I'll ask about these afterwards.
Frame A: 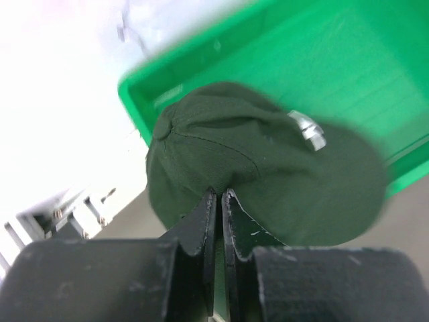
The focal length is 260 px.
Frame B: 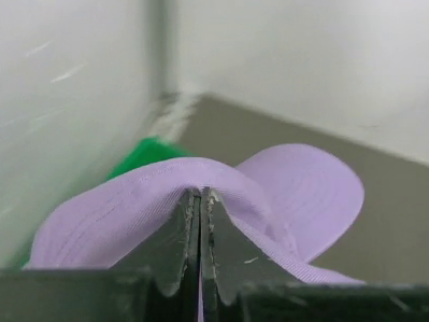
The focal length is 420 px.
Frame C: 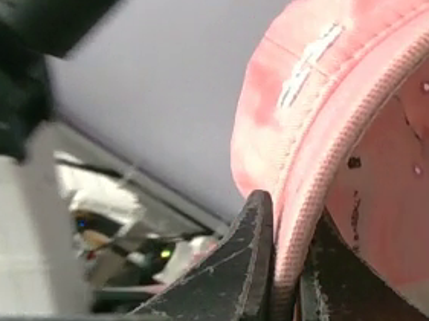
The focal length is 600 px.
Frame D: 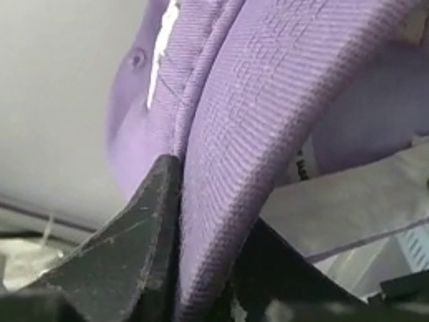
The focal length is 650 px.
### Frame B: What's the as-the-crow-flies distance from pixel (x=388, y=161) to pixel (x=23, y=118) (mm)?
About 539 millimeters

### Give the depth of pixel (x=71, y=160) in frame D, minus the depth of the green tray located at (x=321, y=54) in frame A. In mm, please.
401 millimeters

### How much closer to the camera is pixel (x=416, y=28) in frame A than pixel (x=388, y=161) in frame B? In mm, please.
351 millimeters

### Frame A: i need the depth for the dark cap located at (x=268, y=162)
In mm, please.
About 162 millimeters

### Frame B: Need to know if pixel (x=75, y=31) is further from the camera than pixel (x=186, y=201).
Yes

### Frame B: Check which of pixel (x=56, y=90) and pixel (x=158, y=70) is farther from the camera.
Pixel (x=158, y=70)

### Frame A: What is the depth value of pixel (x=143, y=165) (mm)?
About 352 millimeters

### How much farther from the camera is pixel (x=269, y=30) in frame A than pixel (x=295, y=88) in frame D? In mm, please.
240 millimeters

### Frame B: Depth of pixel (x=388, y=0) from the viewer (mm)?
About 501 millimeters

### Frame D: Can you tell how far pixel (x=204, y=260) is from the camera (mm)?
About 88 millimeters

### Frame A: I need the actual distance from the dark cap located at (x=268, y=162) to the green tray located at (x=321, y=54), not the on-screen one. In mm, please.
About 242 millimeters

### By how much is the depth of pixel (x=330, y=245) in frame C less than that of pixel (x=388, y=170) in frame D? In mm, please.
73 millimeters

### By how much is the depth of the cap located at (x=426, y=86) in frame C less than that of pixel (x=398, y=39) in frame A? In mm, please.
147 millimeters

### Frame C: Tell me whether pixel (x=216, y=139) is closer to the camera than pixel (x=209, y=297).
No

